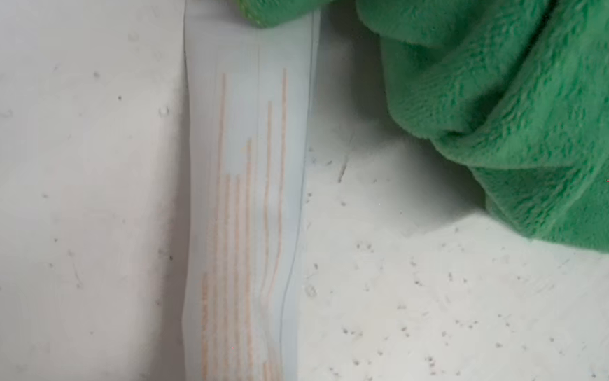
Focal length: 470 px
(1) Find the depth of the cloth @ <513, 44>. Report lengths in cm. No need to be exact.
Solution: That's 13 cm.
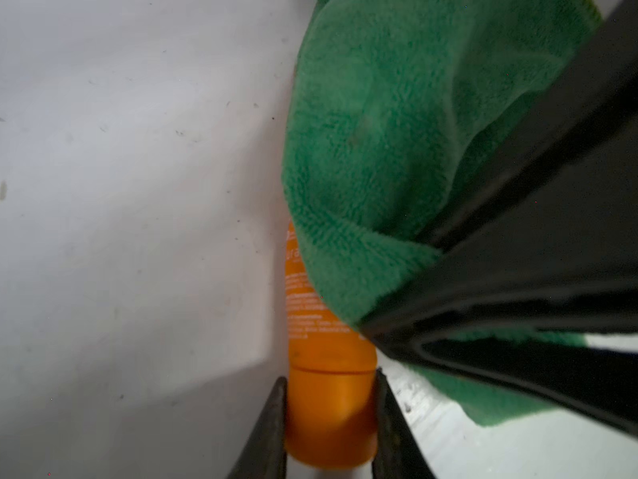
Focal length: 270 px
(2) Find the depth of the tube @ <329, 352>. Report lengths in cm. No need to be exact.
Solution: That's 8 cm.
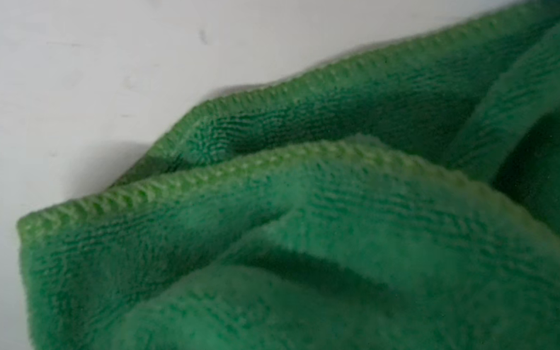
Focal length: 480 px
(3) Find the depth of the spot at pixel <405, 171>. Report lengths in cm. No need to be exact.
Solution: That's 8 cm.
